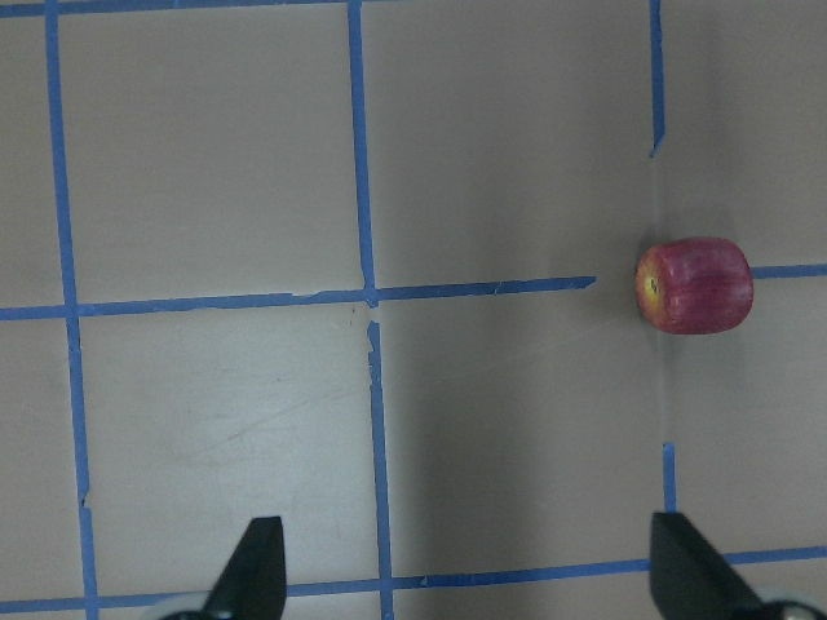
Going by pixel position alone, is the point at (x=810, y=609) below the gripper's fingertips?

Yes.

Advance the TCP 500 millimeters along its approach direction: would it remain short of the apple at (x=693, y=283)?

No

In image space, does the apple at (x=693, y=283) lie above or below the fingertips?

The apple at (x=693, y=283) appears above the fingertips in the image.

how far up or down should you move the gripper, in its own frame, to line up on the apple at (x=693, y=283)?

Shift 4.8 centimeters up.

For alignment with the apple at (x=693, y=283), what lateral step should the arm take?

Something like 18.1 centimeters right.

